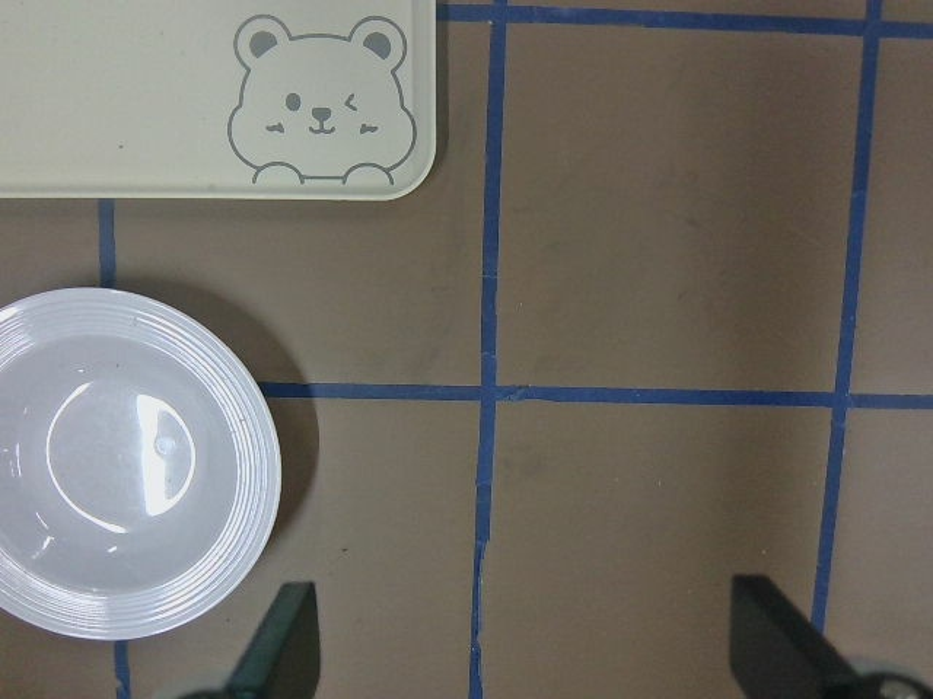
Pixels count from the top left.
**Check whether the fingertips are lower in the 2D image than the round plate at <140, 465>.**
Yes.

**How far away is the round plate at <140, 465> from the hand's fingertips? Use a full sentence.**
The Euclidean distance from the gripper fingertips to the round plate at <140, 465> is 14.3 in.

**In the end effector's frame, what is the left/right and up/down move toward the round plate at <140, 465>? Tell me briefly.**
Move 9.0 in to the left and 1.9 in down.

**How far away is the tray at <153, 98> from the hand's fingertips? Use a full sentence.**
The Euclidean distance from the gripper fingertips to the tray at <153, 98> is 15.4 in.

